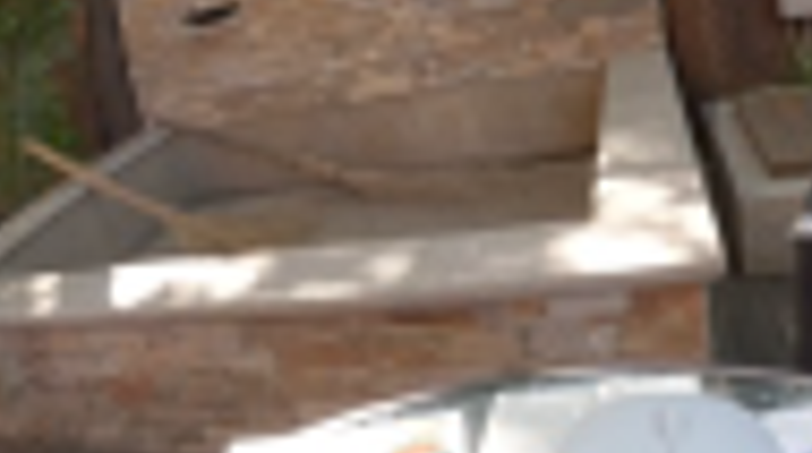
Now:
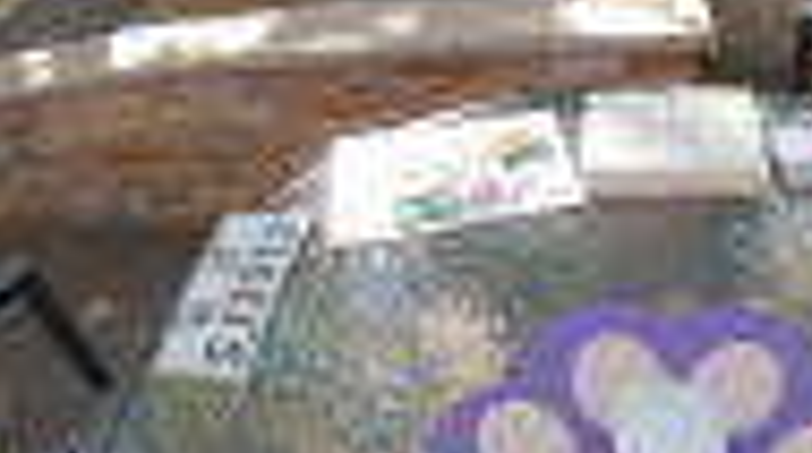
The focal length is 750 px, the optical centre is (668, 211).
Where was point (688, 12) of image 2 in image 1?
[695, 236]
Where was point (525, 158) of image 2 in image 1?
out of view
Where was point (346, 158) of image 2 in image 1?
out of view
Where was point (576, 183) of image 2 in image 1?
out of view
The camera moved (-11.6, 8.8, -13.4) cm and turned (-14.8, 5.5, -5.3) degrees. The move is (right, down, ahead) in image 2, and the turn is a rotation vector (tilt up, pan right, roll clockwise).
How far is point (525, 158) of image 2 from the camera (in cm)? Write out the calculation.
Match in image 1: out of view, so can't triangulate
Estimated depth ≈ 64.5 cm
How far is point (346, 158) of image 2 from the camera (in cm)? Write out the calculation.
Match in image 1: out of view, so can't triangulate
Estimated depth ≈ 63.7 cm
